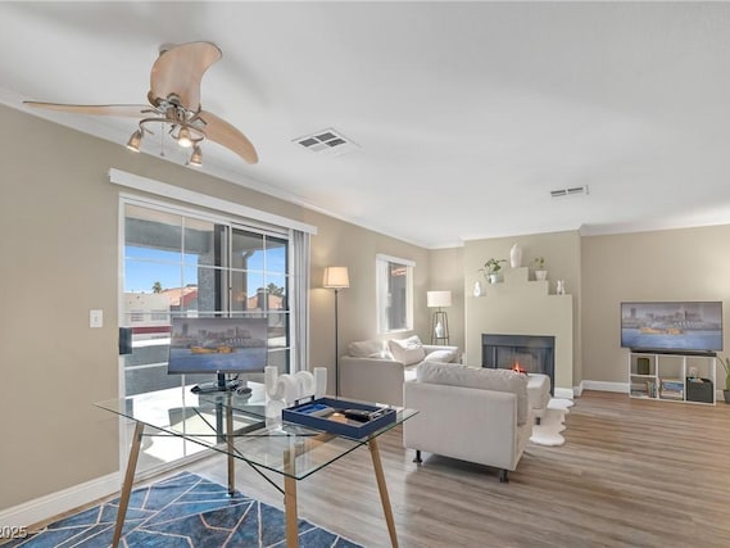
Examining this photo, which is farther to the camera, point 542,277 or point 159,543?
point 542,277

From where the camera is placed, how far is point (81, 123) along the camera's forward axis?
2.62 m

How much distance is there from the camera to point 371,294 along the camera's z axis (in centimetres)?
577

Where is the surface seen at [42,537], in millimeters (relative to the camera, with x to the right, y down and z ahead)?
(-1809, 1477, 2241)

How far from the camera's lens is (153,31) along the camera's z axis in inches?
69.1

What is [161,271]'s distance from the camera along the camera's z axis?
315 cm

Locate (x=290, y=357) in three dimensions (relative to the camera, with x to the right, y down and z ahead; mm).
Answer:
(-804, 901, 4306)

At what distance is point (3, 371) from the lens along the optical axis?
226 centimetres

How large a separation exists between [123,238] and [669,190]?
205 inches

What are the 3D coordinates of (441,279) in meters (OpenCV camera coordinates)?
(1.49, 0.10, 7.70)

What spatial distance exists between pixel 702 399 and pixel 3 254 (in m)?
7.36

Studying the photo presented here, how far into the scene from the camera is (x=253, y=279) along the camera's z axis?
395 centimetres

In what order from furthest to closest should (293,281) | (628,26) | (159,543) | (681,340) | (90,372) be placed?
(681,340) → (293,281) → (90,372) → (159,543) → (628,26)

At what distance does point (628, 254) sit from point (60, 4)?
22.9 ft

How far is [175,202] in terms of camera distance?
3.21 metres

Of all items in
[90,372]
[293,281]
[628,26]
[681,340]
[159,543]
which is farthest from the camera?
[681,340]

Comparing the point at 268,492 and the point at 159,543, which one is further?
the point at 268,492

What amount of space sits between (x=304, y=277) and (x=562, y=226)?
4011 mm

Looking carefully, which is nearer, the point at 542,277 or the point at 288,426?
the point at 288,426

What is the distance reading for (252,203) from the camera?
3.88 metres

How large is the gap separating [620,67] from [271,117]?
199cm

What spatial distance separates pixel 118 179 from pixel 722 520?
14.7 ft

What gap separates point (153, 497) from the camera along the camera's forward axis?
270cm
